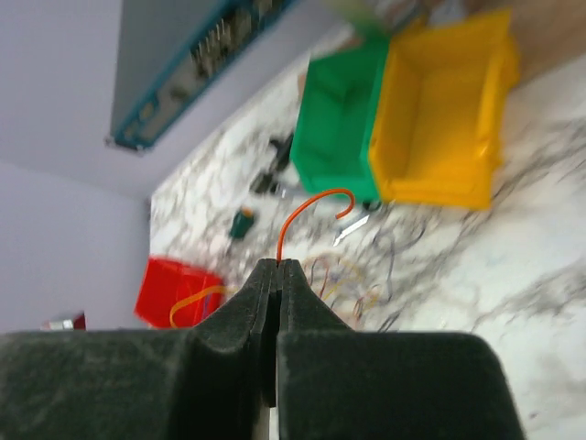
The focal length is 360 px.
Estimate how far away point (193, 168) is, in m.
0.839
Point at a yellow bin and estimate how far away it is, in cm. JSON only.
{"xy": [434, 153], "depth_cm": 42.5}
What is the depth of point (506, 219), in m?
0.367
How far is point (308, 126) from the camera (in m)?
0.484
